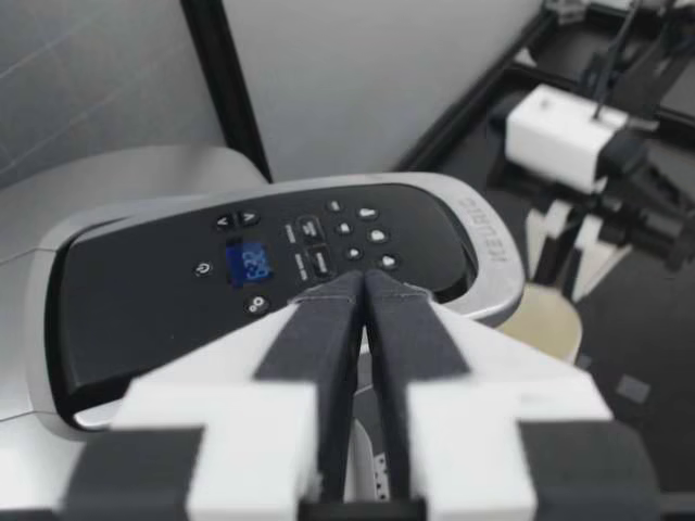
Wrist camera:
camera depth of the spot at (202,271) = 29.3 centimeters
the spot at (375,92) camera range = 65.4 centimeters
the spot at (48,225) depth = 33.4 centimeters
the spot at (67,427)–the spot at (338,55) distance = 41.4 centimeters
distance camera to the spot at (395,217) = 31.9 centimeters
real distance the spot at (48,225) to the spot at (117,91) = 13.7 centimeters
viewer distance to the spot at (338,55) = 58.7 centimeters
